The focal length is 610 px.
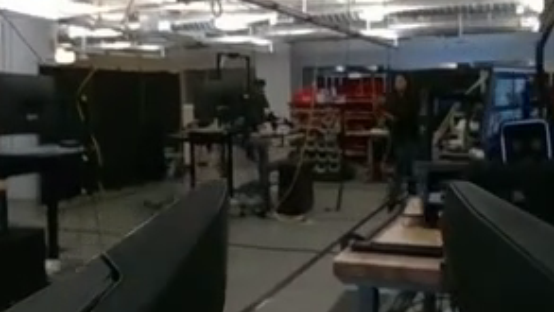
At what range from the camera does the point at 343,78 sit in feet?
17.982

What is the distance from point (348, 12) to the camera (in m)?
5.505

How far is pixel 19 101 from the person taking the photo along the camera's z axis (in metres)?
3.981

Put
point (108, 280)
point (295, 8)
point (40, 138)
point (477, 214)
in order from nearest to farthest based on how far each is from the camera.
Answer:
point (108, 280) < point (477, 214) < point (40, 138) < point (295, 8)

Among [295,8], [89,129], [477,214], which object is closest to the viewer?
[477,214]

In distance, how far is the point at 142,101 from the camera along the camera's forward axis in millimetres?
5355

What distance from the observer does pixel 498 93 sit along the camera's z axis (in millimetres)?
2835

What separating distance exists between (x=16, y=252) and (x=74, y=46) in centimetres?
283.0

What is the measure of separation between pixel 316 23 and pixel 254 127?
3.599 feet

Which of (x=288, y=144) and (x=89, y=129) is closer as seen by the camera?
(x=89, y=129)

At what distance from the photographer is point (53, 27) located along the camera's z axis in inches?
219.10

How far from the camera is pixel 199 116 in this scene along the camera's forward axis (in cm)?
554.8

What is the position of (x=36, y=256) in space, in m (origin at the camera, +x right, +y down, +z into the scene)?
(-1.320, 0.546, 3.450)

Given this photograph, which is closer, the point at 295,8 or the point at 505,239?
the point at 505,239

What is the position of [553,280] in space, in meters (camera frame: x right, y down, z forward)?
(0.032, 0.014, 0.072)

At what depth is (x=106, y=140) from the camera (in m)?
5.073

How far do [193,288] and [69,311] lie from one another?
0.019 m

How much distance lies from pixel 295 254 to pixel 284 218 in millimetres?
1054

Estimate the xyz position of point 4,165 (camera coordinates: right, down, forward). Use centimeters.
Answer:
(-166.4, 5.2, 379.4)

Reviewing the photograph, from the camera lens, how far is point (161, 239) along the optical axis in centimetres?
8.1

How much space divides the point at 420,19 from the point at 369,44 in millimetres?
509

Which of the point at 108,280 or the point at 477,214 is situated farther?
the point at 477,214
